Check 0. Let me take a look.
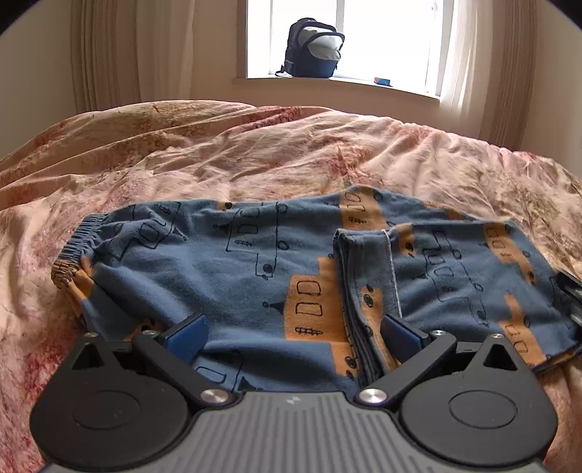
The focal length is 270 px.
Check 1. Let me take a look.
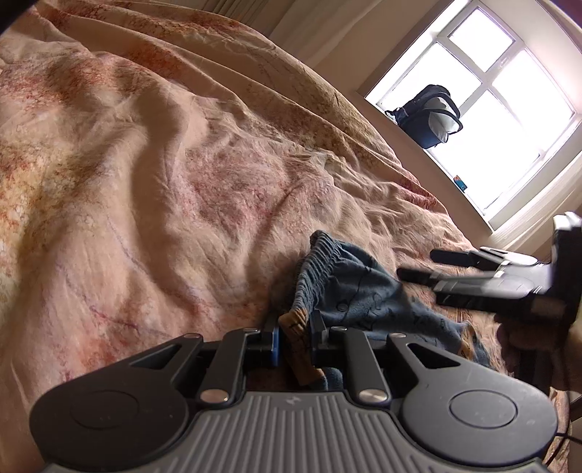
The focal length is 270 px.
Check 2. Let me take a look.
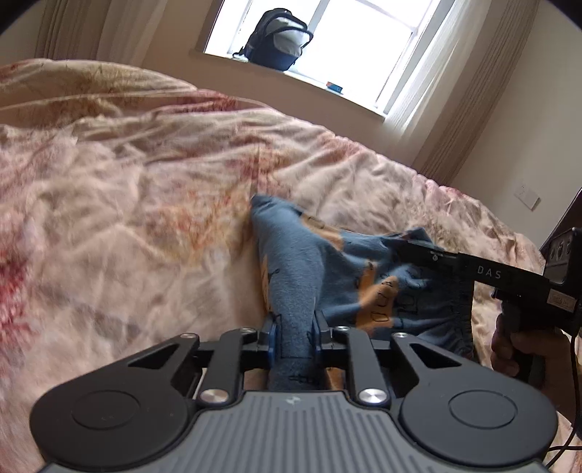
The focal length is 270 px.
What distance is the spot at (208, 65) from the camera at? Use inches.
51.1
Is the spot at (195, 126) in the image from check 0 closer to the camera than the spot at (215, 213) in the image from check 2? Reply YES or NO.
NO
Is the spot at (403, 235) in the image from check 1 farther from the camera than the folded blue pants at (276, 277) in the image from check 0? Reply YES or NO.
YES
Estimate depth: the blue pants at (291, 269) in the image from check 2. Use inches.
6.6
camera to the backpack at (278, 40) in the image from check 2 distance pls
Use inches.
51.2
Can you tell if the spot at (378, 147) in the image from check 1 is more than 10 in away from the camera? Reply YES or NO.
YES
